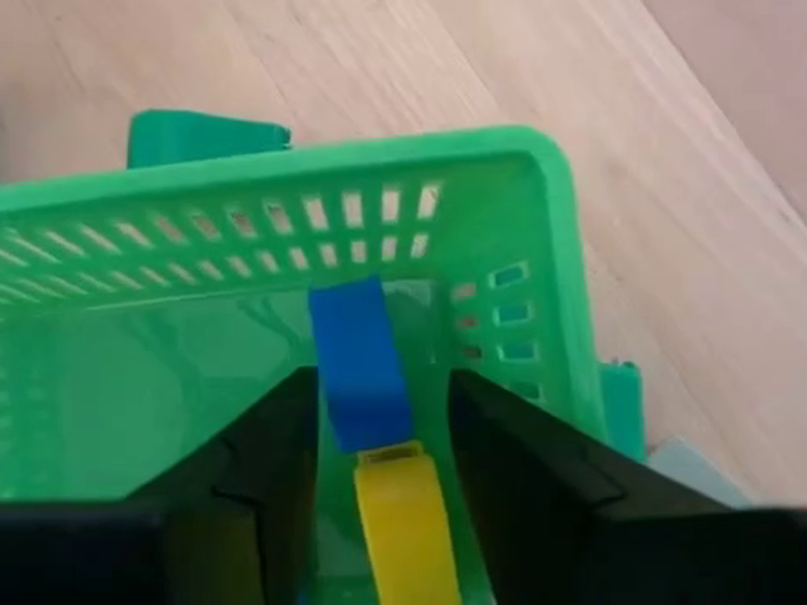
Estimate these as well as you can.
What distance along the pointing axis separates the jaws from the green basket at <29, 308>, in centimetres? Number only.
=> 3.4
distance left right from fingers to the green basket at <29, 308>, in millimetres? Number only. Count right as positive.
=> -90
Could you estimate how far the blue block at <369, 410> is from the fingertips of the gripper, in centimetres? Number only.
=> 0.7
